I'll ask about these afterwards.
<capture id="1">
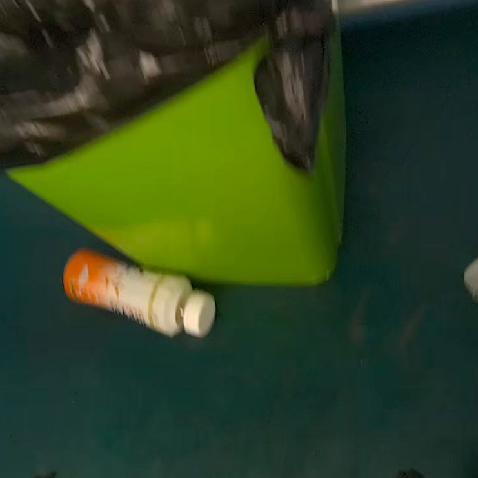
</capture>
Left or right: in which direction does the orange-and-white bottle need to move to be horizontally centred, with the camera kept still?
right

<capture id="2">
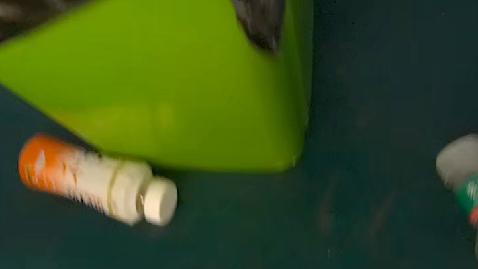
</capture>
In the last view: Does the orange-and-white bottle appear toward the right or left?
left

